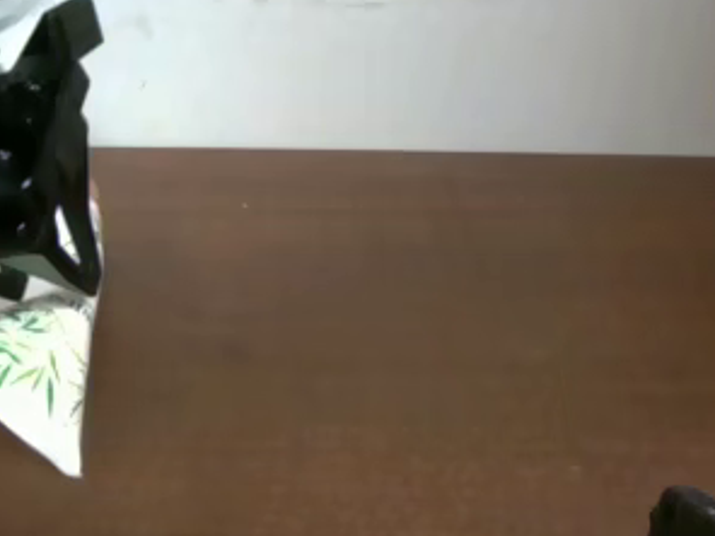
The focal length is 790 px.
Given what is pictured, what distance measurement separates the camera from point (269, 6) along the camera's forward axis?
569 millimetres

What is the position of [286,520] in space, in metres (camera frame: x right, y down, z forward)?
(-0.029, 0.098, 0.309)

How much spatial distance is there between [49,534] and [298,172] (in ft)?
1.171

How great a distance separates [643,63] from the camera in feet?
2.061

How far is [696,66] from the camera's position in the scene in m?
0.634

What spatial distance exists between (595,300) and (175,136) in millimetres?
338

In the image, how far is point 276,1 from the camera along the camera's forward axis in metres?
0.568

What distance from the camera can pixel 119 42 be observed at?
1.866ft

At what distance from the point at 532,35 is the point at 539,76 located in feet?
0.110

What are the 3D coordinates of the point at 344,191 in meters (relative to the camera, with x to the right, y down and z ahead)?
(-0.012, -0.055, 0.567)

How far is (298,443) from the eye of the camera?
345 millimetres

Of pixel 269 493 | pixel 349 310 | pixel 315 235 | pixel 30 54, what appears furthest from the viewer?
pixel 315 235

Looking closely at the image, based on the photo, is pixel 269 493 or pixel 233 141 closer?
pixel 269 493

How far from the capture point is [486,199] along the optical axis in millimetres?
572

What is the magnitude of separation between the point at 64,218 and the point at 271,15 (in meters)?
0.326

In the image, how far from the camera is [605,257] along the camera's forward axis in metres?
0.515

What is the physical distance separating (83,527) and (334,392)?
132 millimetres

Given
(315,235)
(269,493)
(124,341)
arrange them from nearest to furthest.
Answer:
(269,493)
(124,341)
(315,235)

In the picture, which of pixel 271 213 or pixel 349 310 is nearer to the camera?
pixel 349 310

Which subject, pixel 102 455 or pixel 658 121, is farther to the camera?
pixel 658 121

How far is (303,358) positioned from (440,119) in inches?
11.82

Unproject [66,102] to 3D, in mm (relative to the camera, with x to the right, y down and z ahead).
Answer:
(-100, -57, 255)

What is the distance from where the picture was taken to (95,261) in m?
0.318
